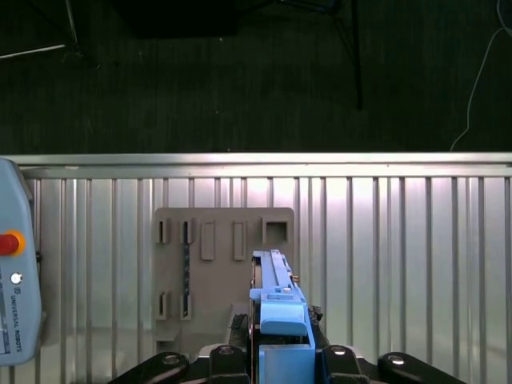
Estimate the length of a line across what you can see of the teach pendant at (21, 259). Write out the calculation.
True span ≈ 26.6 cm
Endpoints: (21, 174), (21, 363)
Span in the image = 363 − 174 = 189 px
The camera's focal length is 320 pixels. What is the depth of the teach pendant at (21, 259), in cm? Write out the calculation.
Depth = focal length × true span / span in the image = 320 × 26.6 / 189 = 45.0 cm
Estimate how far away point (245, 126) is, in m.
1.296
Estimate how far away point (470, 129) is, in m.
1.287
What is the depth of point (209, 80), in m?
1.299
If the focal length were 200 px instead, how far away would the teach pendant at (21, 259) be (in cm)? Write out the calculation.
Depth = focal length × true span / span in the image = 200 × 26.6 / 189 = 28.1 cm
